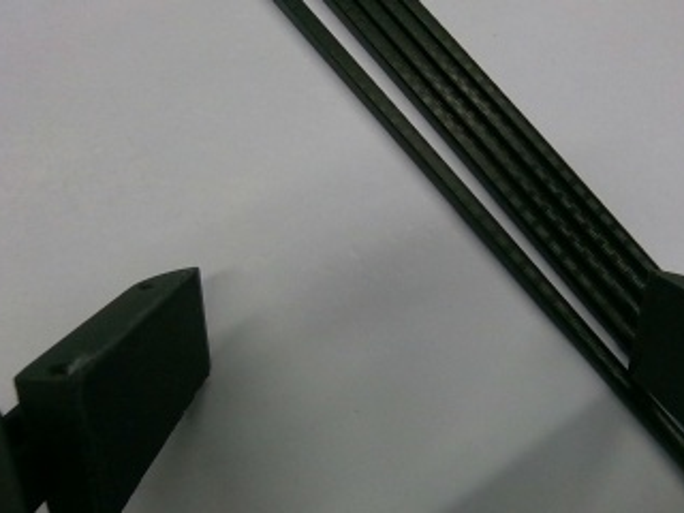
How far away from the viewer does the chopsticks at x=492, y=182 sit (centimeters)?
11.7 cm or so.
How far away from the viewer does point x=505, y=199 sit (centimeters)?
11.6 cm or so.
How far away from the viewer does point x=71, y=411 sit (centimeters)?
5.8 cm or so.
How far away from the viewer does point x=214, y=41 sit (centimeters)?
14.0 cm or so.
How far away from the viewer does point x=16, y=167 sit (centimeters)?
12.5 cm or so.
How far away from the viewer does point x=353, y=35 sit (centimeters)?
14.0 cm or so.
